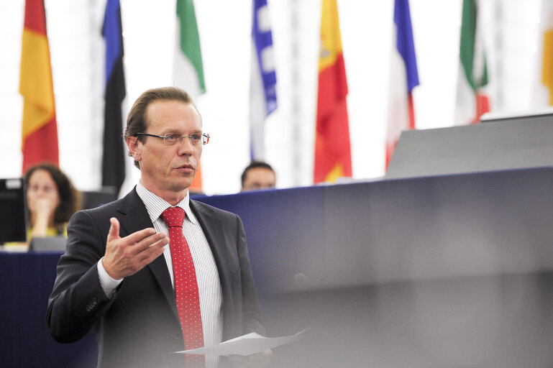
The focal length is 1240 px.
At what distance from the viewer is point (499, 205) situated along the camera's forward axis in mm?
3570

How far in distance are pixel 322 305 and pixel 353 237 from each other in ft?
0.97

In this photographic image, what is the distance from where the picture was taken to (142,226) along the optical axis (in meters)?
3.58

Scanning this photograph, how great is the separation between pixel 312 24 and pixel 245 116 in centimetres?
142

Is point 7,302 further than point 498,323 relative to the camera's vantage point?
Yes

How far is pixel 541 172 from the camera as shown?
3527 mm

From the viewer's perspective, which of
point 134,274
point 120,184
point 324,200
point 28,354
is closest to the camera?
point 134,274

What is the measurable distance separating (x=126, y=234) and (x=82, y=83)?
11.4 metres

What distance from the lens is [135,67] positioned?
567 inches

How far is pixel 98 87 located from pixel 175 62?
6.10 feet

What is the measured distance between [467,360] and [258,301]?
100 centimetres

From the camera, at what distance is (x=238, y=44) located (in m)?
14.5

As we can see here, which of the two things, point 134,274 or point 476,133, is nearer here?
point 134,274

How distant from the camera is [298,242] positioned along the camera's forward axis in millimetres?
4328

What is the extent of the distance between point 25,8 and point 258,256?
29.1 feet

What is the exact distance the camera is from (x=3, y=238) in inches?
279

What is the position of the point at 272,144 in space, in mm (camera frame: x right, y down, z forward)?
(-50, -461, 14305)

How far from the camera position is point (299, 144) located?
14.4 meters

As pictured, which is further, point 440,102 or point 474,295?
point 440,102

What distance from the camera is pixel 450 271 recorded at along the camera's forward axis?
360cm

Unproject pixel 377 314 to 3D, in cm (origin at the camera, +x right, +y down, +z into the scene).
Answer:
(30, 39, 371)

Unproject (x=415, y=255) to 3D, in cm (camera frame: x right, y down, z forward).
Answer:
(41, 21, 365)

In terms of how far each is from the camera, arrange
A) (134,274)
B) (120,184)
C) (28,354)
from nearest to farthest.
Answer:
(134,274)
(28,354)
(120,184)
